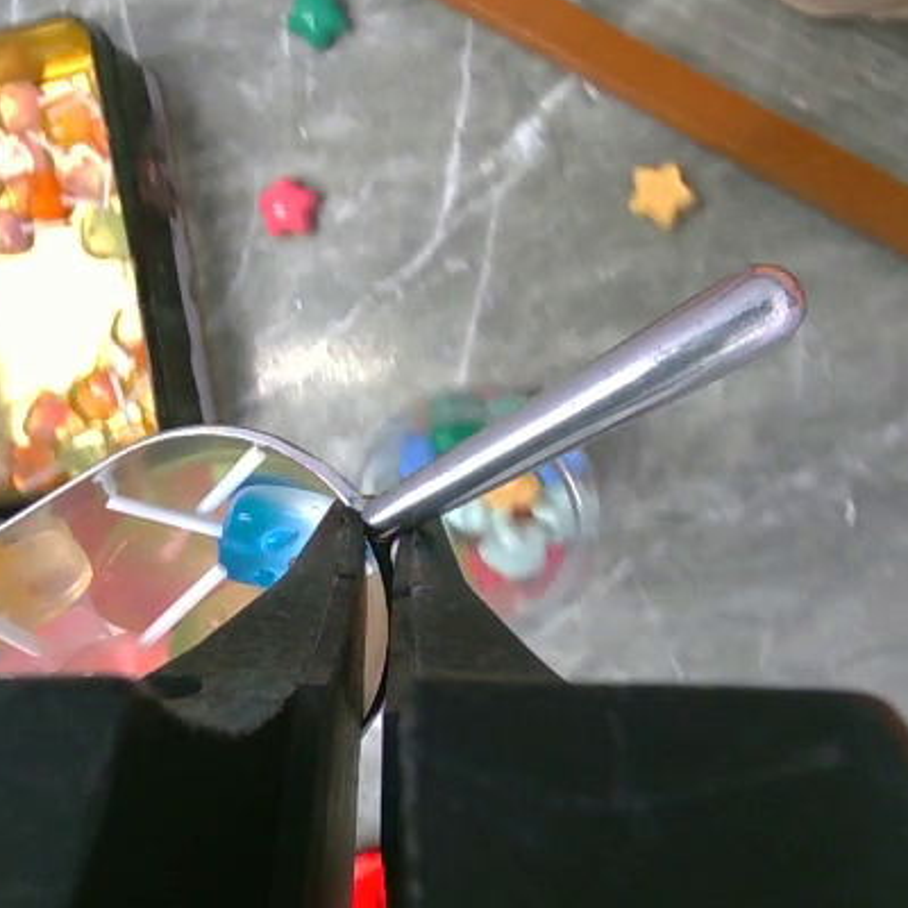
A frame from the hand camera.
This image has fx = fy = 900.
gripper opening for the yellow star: 2 cm
